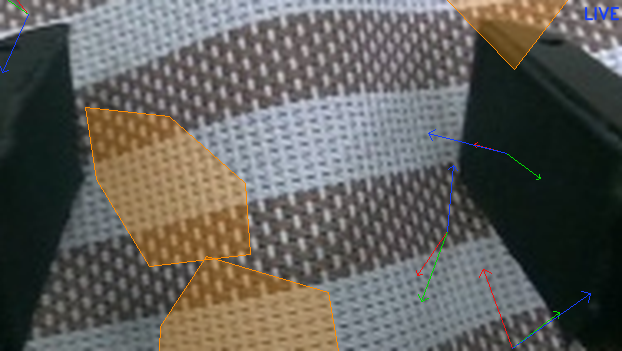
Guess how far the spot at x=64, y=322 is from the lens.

~4.1 in

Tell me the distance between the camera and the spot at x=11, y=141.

~3.0 in

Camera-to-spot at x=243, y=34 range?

~4.5 in

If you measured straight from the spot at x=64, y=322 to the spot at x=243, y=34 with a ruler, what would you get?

~2.1 in

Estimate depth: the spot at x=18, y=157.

~3.1 in

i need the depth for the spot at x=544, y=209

~3.6 in

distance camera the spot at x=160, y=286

~4.1 in

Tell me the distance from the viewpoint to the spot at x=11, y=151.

~3.0 in

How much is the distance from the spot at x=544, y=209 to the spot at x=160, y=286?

~2.1 in

